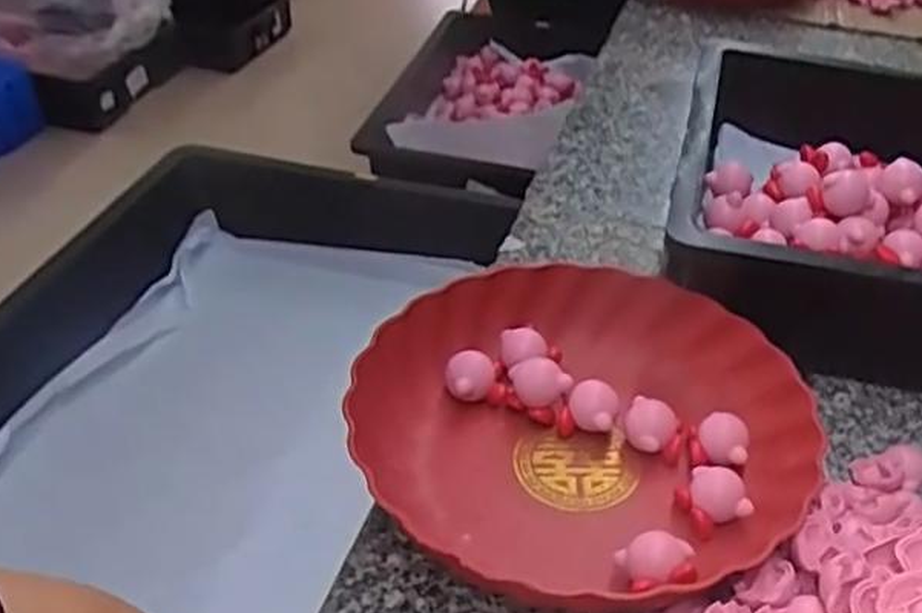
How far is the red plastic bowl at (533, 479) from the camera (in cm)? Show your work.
Endpoints: (346, 436), (825, 436)
Physical size ≈ 26.1 cm
Size in pixels = 825 - 346 = 479 px
Focal length ≈ 900 px
Distance = focal length * physical size / size in pixels = 900 * 26.1 / 479 = 49.0 cm
